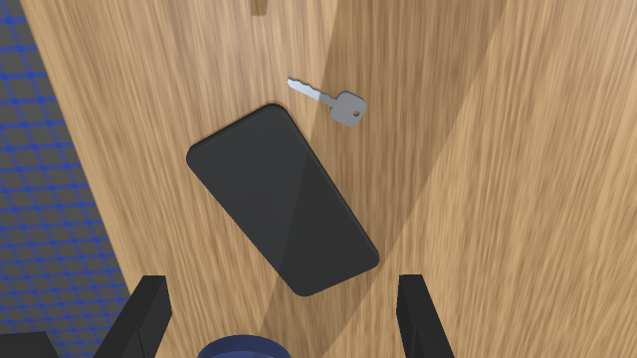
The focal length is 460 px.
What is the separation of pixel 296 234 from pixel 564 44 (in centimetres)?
21.4

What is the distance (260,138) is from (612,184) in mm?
257

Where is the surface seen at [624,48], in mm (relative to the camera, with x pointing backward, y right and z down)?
(-283, 188, -80)

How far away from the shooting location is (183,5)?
258 millimetres

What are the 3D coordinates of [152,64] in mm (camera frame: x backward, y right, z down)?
(-274, -98, -68)

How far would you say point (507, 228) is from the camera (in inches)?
13.94

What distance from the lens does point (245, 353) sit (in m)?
0.388

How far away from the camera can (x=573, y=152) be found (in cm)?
32.1

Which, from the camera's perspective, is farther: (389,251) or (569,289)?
(569,289)

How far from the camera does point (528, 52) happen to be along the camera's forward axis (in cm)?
28.2

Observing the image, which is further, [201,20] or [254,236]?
[254,236]

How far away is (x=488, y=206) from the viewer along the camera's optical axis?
1.123 feet

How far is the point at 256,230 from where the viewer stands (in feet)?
1.092

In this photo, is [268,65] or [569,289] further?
[569,289]

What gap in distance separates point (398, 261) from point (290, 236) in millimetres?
92

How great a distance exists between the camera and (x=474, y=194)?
1.102 feet

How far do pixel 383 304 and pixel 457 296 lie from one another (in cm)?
6.3
